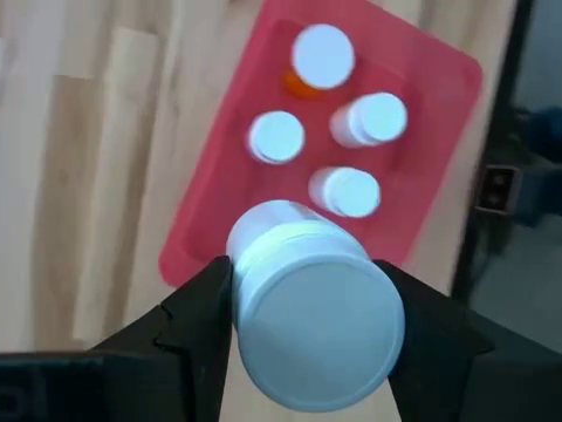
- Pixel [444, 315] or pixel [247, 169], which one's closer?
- pixel [444, 315]
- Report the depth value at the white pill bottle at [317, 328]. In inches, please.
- roughly 3.1 inches
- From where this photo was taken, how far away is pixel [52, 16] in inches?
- roughly 12.1 inches
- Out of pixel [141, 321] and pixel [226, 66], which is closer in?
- pixel [141, 321]
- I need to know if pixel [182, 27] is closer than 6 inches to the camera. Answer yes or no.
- no
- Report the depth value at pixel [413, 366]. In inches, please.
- roughly 3.1 inches
